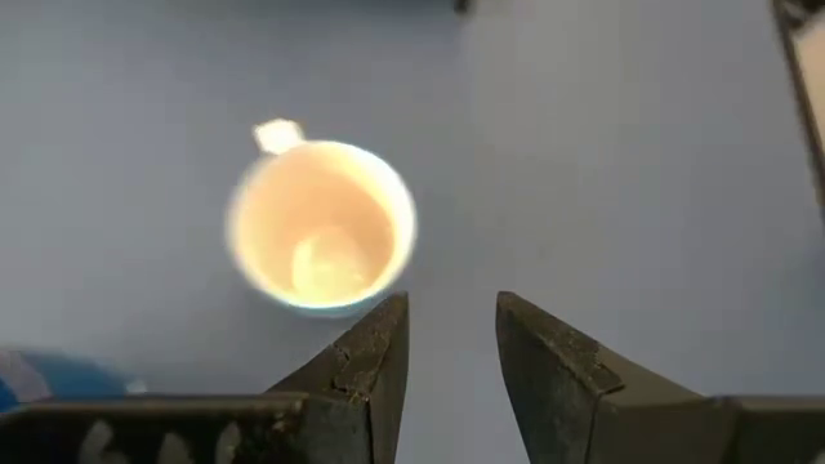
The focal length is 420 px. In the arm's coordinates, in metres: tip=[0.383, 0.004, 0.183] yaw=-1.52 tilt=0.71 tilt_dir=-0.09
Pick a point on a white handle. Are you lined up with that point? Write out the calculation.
White handle: at (279, 134)
Spot straight below the gripper: (402, 358)
Error right in the picture: about -0.074 m
Error up in the picture: about 0.107 m
Picture right, in the arm's axes = (cos(yaw), sin(yaw)) = (cos(-1.52), sin(-1.52)) = (0.051, -0.999)
Picture up, in the arm's axes = (-sin(yaw), cos(yaw)) = (0.999, 0.051)
Move = error right * picture right + error up * picture up = -0.074 * (0.051, -0.999) + 0.107 * (0.999, 0.051) = (0.103, 0.079) m
New position = tip + move = (0.383, 0.004) + (0.103, 0.079) = (0.486, 0.083) m
Distance to move = sqrt(0.103^2 + 0.079^2) = 0.130 m
Lined up (within 0.02 m)? 0.130 >= 0.02, so no
